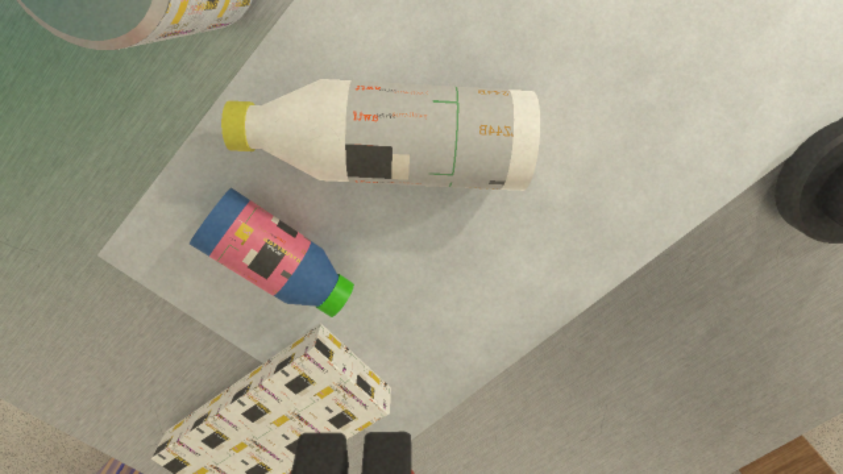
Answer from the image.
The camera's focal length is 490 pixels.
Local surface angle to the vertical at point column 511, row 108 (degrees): 38
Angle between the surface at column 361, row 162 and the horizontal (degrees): 19
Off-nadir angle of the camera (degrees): 27
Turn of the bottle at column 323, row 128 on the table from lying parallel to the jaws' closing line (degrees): 3
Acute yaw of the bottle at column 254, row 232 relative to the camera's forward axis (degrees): 49
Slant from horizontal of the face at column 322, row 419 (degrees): 0
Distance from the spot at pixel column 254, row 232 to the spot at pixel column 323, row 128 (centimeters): 9.4
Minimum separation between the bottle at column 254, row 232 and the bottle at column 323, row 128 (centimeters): 3.2
